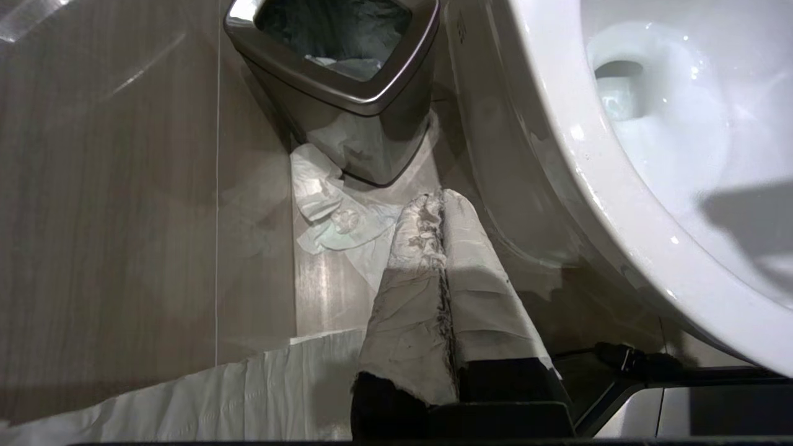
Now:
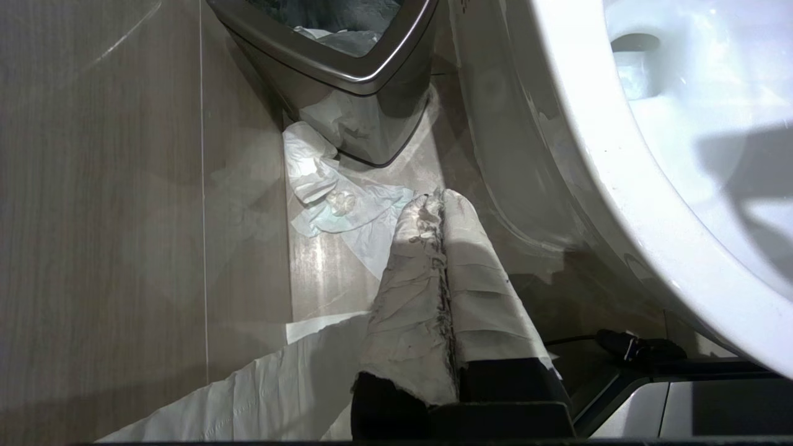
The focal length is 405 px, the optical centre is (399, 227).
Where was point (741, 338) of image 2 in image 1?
[721, 330]
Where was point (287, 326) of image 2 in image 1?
[291, 340]
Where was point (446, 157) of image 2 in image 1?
[446, 178]
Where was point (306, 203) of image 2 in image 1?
[311, 221]
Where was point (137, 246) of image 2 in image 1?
[158, 249]
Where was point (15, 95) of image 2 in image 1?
[65, 107]
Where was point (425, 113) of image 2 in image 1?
[426, 136]
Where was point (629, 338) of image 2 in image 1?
[626, 349]
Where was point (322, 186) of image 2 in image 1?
[327, 205]
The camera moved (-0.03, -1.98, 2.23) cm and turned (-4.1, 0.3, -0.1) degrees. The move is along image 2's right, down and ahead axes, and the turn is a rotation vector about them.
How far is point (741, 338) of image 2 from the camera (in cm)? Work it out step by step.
In image 1: (721, 330)
Lens distortion: small
Without the rotation = (721, 330) rotated by (4.1, -0.3, 0.1) degrees = (712, 300)
Shift in y = 300 - 338 = -38 px
Pixels from centre = 300 - 227 = 73 px
Depth = (focal length * move down - pixels from centre * move ahead) / shift = (405 * (-1.98) - 73 * 2.23) / (-38) = (-801.9 - 162.79) / (-38) = -964.69 / (-38) = 25.4 cm
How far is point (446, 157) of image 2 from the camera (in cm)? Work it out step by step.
In image 1: (446, 178)
Lens distortion: small
Without the rotation = (446, 178) rotated by (4.1, -0.3, 0.1) degrees = (444, 148)
Shift in y = 148 - 157 = -9 px, too small to triangulate
Depth by eye ~ 68.5 cm
